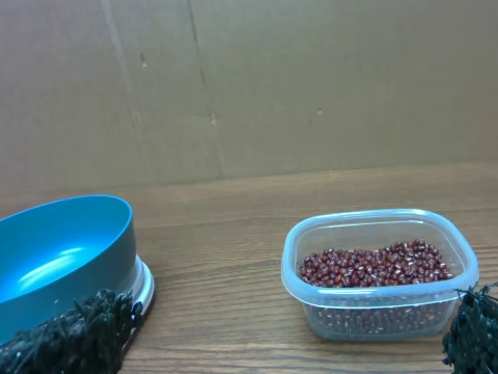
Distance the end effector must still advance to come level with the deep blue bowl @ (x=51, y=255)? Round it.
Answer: 23 cm
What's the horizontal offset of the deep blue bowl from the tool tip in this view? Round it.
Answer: left: 27 cm
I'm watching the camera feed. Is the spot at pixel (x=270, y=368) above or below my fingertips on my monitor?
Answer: below
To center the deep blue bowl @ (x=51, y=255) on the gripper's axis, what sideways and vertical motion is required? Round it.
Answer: left: 27 cm, down: 15 cm
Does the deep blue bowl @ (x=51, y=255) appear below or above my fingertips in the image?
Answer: above
